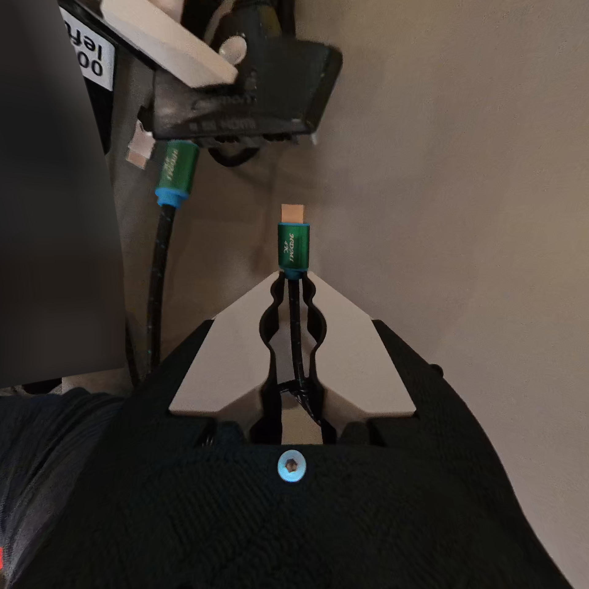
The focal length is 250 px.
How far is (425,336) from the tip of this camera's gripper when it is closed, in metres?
0.112

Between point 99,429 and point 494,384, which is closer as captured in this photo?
point 494,384

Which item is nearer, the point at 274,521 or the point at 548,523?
the point at 274,521

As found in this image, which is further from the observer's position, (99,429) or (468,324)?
(99,429)

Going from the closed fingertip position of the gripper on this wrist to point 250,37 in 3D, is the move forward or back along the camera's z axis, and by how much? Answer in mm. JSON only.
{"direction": "back", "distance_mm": 41}

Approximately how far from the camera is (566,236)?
159 millimetres

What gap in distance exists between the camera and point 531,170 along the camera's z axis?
0.161 meters

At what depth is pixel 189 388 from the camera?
7.0cm

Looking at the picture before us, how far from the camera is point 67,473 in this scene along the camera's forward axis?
0.661 feet

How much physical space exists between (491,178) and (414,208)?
0.165 ft

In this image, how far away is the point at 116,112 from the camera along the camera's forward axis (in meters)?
0.242

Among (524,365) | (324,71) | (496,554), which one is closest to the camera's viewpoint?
(496,554)

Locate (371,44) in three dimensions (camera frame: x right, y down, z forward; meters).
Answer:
(0.057, -0.184, 0.181)

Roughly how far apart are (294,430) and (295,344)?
101 millimetres

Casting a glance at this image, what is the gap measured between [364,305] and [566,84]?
0.607 feet

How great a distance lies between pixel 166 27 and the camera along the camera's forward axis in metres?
0.102

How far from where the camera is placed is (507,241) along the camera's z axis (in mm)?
167

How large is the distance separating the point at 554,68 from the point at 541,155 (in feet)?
0.172

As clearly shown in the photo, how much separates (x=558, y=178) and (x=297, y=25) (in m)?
0.218

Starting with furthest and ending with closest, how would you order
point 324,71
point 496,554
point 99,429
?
point 99,429, point 324,71, point 496,554

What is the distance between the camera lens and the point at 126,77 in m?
0.236

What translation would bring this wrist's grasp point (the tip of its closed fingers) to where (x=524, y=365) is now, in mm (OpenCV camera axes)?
(158, 62, 16)

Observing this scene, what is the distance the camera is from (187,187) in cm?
12.1

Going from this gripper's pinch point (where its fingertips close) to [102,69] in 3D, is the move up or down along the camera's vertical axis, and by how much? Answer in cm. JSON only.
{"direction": "up", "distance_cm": 15.4}

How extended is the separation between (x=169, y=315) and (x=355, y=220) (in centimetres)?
19.3

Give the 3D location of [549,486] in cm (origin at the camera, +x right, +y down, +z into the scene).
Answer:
(17.4, 13.1, 16.9)

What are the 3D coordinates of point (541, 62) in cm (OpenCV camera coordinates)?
(15.7, -14.7, 15.6)
